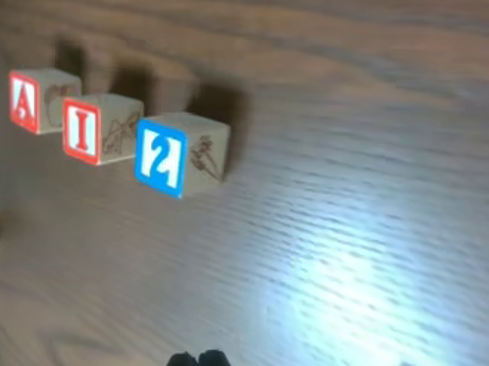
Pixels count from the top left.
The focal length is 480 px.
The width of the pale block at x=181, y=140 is 1.6 in.
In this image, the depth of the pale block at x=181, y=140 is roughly 7.9 in.
